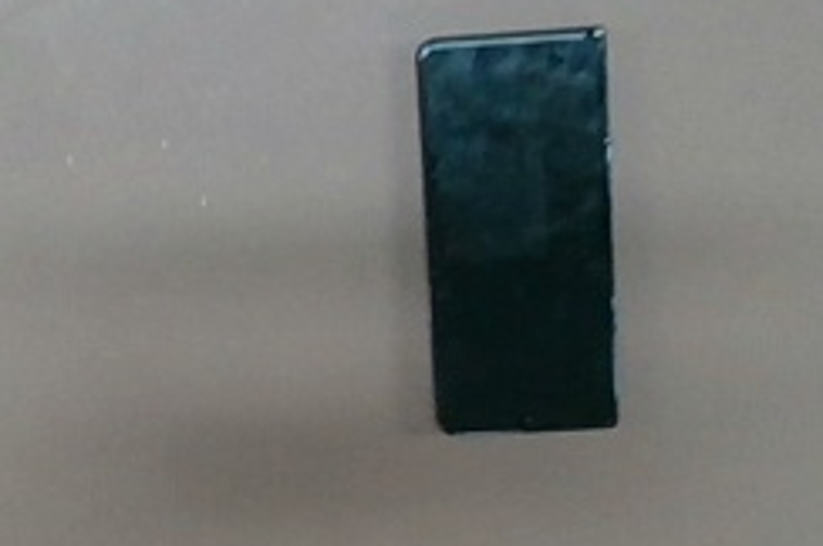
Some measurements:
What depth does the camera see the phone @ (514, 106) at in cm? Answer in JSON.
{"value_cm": 50.2}

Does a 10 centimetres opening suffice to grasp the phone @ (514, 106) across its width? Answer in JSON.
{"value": true}

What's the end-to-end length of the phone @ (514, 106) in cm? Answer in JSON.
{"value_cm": 15.6}

